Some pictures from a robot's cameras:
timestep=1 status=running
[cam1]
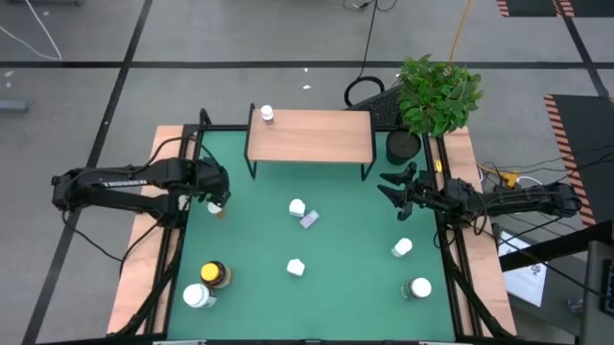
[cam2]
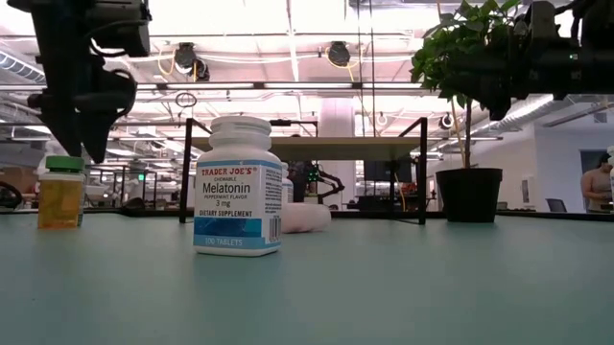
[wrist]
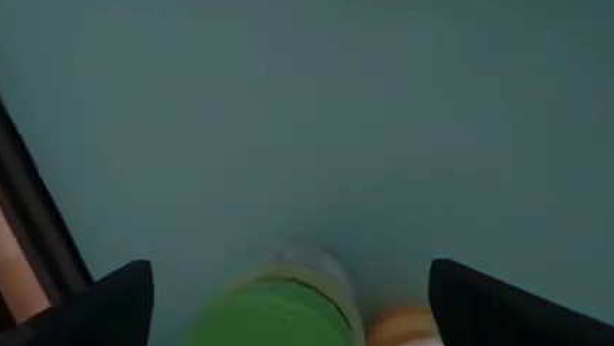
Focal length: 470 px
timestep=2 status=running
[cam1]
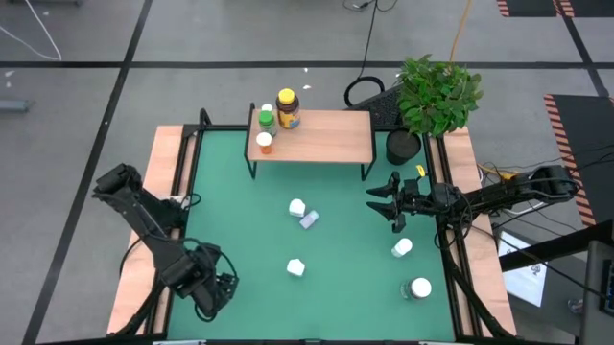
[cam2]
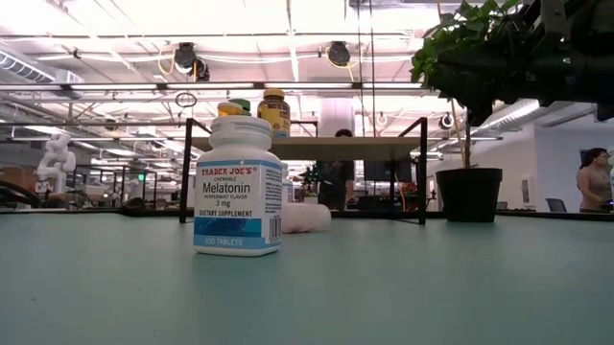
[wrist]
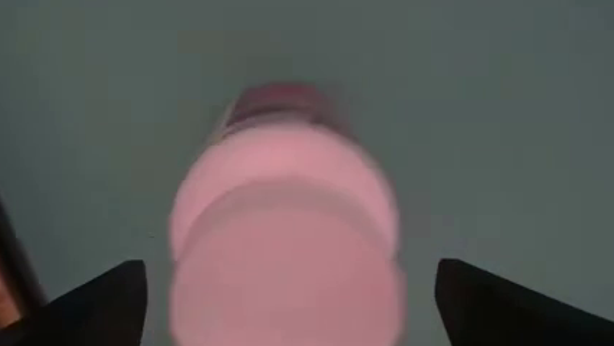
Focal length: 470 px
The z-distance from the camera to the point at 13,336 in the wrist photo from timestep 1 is 63 mm.
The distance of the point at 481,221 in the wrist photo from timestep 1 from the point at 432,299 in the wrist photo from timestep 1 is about 98 mm.
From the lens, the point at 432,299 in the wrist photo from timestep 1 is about 109 mm away.
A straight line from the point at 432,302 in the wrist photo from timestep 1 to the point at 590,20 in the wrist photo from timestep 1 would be 152 mm long.
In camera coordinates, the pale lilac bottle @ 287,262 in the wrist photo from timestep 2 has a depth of 100 mm.
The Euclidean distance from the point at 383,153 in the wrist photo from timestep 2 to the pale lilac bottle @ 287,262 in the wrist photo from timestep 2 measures 131 mm.
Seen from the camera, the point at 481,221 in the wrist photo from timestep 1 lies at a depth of 197 mm.
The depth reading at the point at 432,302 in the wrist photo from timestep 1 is 109 mm.
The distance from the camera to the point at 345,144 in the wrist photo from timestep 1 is 201 mm.
